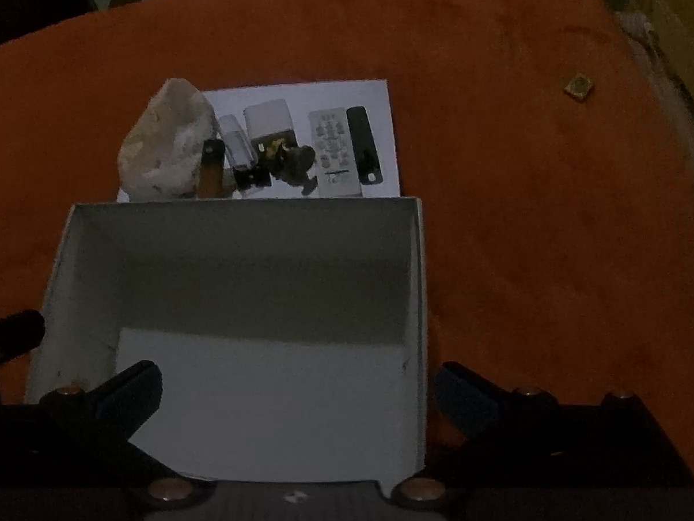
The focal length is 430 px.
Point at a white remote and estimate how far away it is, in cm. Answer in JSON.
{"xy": [331, 152], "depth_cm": 53.9}
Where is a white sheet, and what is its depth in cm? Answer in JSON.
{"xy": [359, 91], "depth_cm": 59.2}
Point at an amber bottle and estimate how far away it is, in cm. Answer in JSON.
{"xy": [211, 172], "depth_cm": 49.7}
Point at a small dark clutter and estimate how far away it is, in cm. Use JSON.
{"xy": [284, 157], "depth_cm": 51.7}
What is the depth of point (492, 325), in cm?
43.5
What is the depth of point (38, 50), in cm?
87.3
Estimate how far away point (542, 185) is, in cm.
50.0
